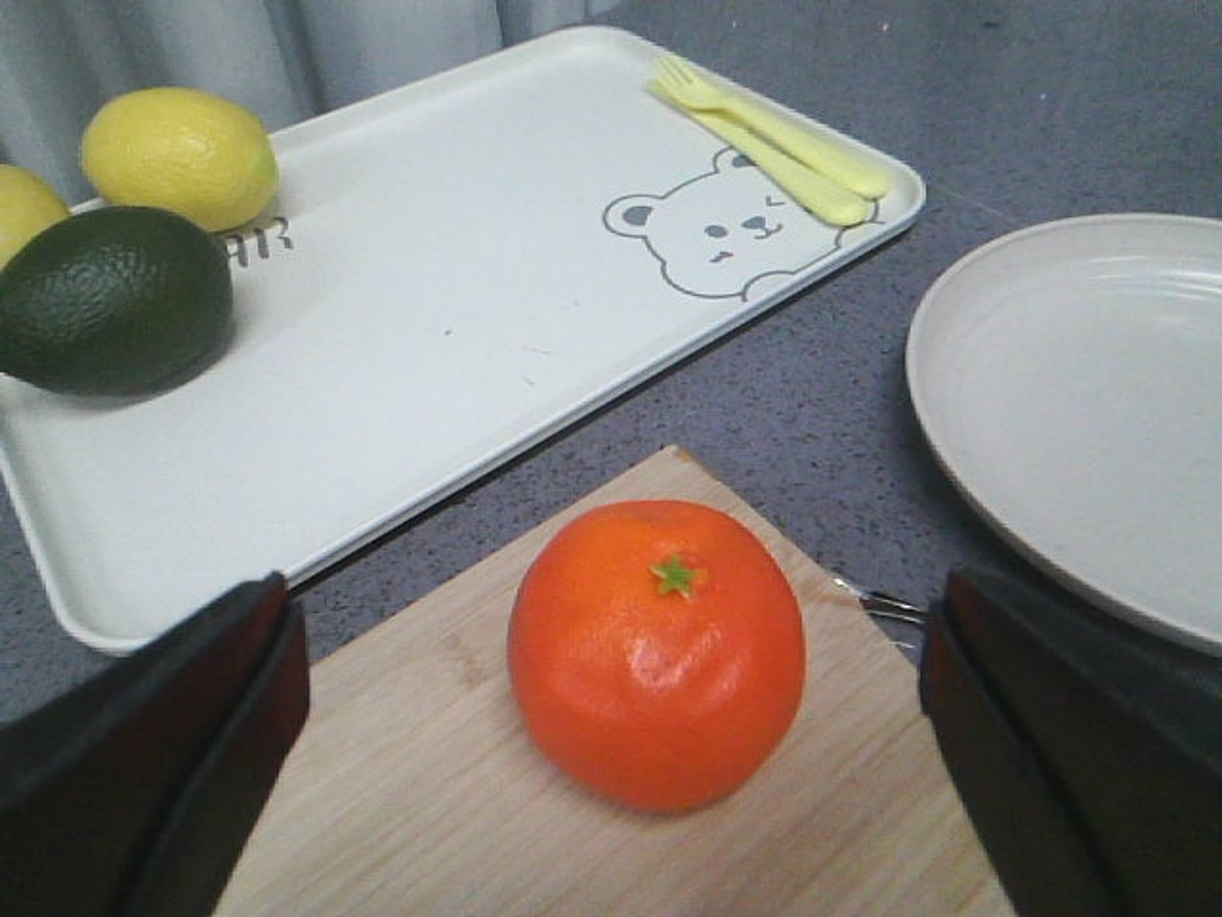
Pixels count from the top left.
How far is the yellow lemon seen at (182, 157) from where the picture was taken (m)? It's about 0.390 m away.
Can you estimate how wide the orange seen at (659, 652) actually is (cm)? My estimate is 6.9 cm.
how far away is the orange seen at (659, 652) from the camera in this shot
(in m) 0.203 m or so.
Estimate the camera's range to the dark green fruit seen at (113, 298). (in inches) 12.7 in from the camera.
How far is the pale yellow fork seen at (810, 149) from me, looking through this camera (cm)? Roughly 44.4 cm from the viewpoint.
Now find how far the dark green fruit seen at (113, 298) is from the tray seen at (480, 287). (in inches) That's roughly 5.4 in.
